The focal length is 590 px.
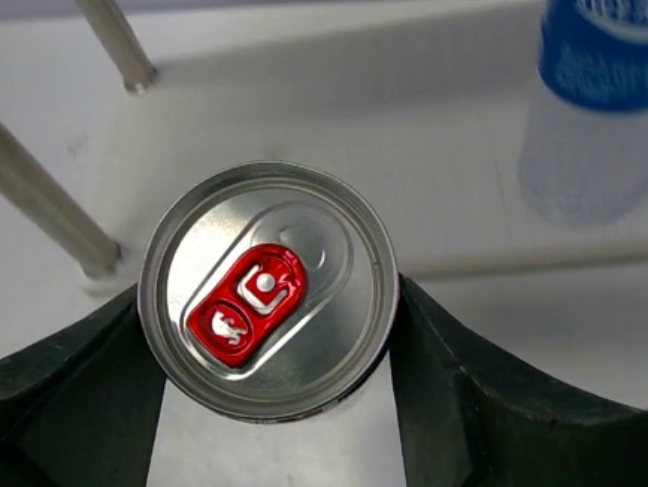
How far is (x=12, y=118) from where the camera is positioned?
53.6 cm

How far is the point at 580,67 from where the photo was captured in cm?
23.4

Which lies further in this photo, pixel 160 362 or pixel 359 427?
pixel 359 427

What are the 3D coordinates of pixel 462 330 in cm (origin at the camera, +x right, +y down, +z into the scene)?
(2.4, 1.5, 10.5)

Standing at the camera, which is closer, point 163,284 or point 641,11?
point 163,284

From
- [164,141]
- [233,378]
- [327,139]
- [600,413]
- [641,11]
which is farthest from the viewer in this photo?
[164,141]

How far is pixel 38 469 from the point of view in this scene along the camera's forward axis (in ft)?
0.24

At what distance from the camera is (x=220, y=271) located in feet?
0.39

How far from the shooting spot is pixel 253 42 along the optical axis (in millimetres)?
433

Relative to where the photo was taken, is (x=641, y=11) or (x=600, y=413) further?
(x=641, y=11)

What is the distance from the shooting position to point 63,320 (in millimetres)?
422

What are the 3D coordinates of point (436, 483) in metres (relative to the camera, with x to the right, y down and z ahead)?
(0.017, 0.037, 0.092)

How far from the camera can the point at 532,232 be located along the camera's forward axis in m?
0.33

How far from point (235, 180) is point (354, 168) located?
24.5 cm

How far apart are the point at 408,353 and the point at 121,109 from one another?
37.2cm

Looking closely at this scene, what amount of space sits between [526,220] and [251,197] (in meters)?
0.24

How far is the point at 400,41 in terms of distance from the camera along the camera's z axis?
408 millimetres

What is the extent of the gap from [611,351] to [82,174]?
0.42 meters

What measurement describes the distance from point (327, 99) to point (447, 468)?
33.6cm

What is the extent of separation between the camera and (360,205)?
12.0 centimetres

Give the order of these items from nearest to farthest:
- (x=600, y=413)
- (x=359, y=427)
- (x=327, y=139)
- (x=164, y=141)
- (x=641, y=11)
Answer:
(x=600, y=413)
(x=641, y=11)
(x=359, y=427)
(x=327, y=139)
(x=164, y=141)

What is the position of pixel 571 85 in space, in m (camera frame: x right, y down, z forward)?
(0.103, -0.066, 0.244)

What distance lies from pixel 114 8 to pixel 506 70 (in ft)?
0.89
